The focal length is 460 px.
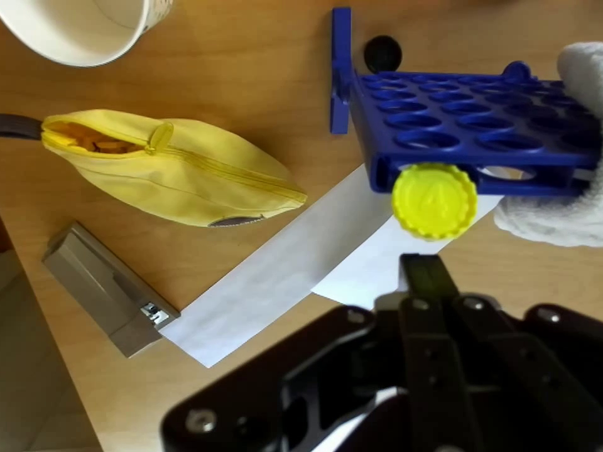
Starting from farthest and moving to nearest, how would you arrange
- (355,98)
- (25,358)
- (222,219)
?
1. (25,358)
2. (222,219)
3. (355,98)

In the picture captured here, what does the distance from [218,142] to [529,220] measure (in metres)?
0.258

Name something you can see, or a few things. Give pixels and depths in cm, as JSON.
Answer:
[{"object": "blue rack", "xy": [468, 139], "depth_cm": 19.0}, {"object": "white paper strip", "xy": [286, 270], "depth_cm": 47.5}, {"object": "stapler", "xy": [108, 285], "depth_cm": 45.2}]

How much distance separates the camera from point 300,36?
376 millimetres

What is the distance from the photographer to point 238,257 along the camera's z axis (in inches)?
18.66

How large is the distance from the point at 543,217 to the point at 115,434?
0.584 metres

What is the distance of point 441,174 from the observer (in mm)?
168

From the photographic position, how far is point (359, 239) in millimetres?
452

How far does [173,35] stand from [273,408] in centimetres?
35.9

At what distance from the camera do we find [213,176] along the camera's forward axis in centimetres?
38.9

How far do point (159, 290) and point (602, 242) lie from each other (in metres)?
0.415

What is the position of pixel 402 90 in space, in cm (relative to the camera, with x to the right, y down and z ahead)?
(6.3, -8.5, 28.3)

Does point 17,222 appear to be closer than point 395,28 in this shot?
No

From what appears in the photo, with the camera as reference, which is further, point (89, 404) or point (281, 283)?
point (89, 404)

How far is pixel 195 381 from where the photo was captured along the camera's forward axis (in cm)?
55.1

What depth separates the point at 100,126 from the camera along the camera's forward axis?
1.191ft

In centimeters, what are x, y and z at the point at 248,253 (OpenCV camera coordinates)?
(-5.3, 2.8, 47.1)

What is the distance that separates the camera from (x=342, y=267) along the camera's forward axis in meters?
0.460
